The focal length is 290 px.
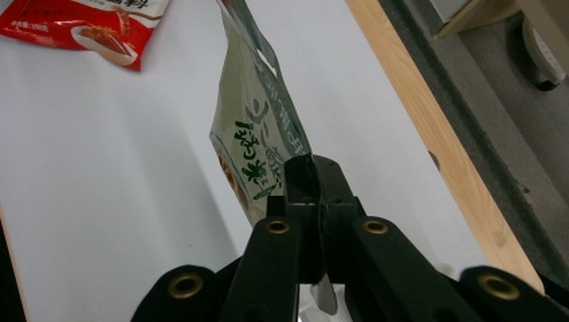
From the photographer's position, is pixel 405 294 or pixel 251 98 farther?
pixel 251 98

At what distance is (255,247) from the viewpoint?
0.209ft

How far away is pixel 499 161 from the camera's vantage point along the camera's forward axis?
1.28m

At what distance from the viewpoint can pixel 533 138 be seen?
1378 mm

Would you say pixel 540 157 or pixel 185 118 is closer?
pixel 185 118

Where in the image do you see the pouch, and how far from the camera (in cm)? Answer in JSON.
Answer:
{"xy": [259, 130], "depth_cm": 14.5}

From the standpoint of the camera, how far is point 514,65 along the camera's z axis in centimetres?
150.9

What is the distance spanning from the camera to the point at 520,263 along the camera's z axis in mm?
434

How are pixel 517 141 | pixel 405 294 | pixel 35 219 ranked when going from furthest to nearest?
pixel 517 141 > pixel 35 219 > pixel 405 294

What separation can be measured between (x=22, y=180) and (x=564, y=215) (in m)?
1.82

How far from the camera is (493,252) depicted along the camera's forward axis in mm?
426

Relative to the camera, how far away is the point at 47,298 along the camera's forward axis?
0.27 meters

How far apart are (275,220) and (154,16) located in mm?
387

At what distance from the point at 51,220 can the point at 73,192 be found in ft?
0.10

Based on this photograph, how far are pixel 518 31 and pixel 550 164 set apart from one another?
0.78 metres

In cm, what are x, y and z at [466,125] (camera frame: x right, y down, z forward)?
(81.9, -15.8, 130.1)

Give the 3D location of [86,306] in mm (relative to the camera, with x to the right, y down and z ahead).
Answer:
(-184, 137, 270)

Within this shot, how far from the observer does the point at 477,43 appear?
148.7 centimetres
